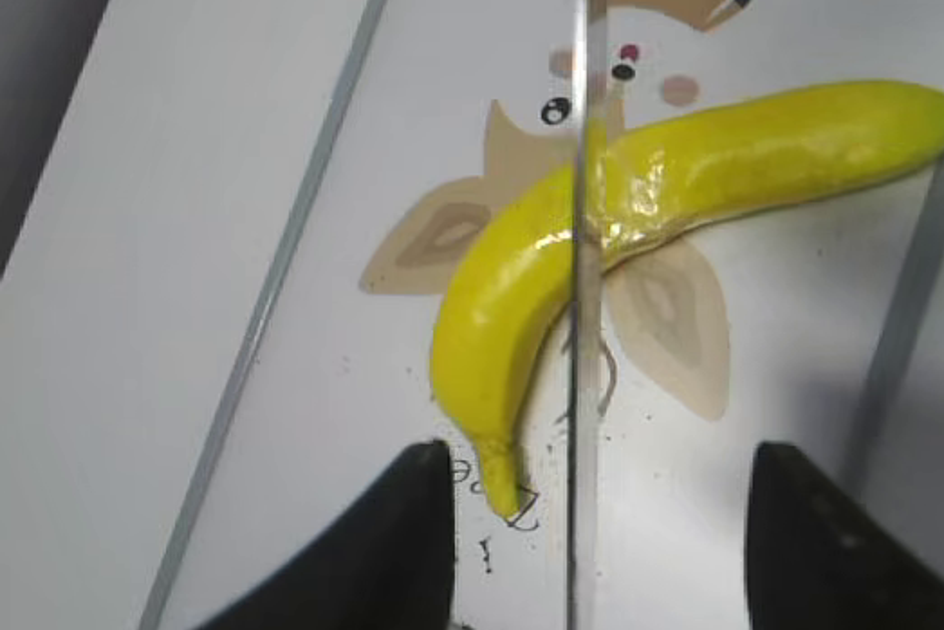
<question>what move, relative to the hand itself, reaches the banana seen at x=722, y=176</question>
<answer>right 0.036 m, up 0.013 m and forward 0.138 m</answer>
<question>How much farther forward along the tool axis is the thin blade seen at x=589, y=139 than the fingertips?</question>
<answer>about 0.180 m</answer>
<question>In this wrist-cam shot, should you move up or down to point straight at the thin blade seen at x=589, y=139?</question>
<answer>up</answer>
